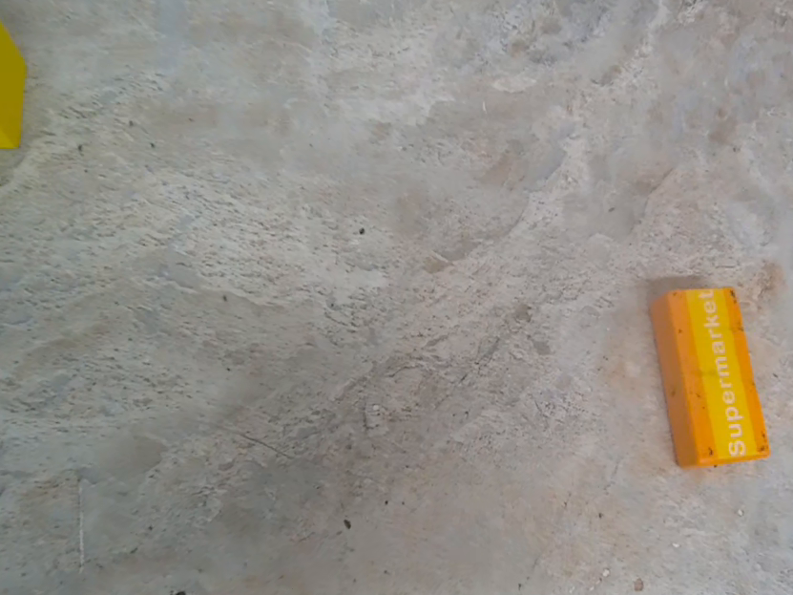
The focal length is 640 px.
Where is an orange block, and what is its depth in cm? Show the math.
Pixel: (718, 425)
Endpoints: (665, 384), (751, 368)
Span in the image = √((751 − 665)² + (384 − 368)²) = 87 px
Actual span ≈ 3.1 cm
Depth = focal length × actual span ÷ span in the image = 640 × 3.1 ÷ 87 = 22.8 cm
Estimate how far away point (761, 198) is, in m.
0.262
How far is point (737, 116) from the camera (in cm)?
26.8
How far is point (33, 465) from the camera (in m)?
0.183
